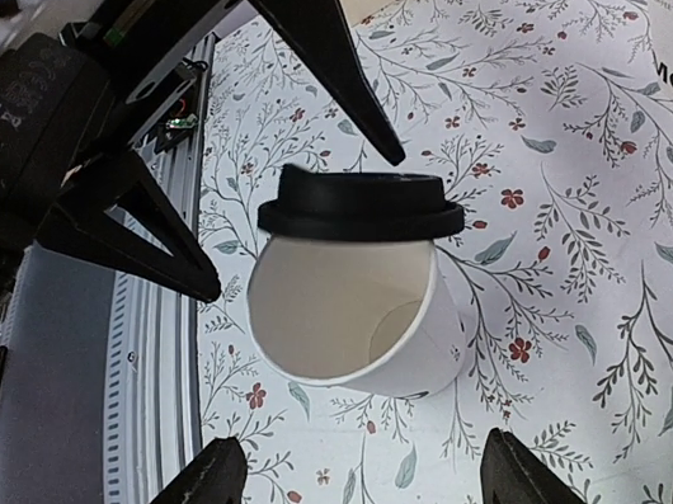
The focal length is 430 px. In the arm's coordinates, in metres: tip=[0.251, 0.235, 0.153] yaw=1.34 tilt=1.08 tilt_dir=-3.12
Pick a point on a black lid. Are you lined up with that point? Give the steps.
Black lid: pixel (366, 207)
Spot straight below the gripper: (477, 468)
Gap right in the picture ~ -0.002 m
Gap up in the picture ~ 0.085 m
Picture right, in the arm's axes = (cos(yaw), sin(yaw)) = (cos(1.34), sin(1.34)) = (0.229, 0.973)
Picture up, in the arm's axes = (-sin(yaw), cos(yaw)) = (-0.973, 0.229)
Move = gap right * picture right + gap up * picture up = -0.002 * (0.229, 0.973) + 0.085 * (-0.973, 0.229) = (-0.083, 0.018) m
Target = tip + move = (0.251, 0.235) + (-0.083, 0.018) = (0.168, 0.253) m
Length of the move = sqrt((-0.083)**2 + 0.018**2) = 0.085 m
Lined up (within 0.02 m)? 0.085 >= 0.02, so no
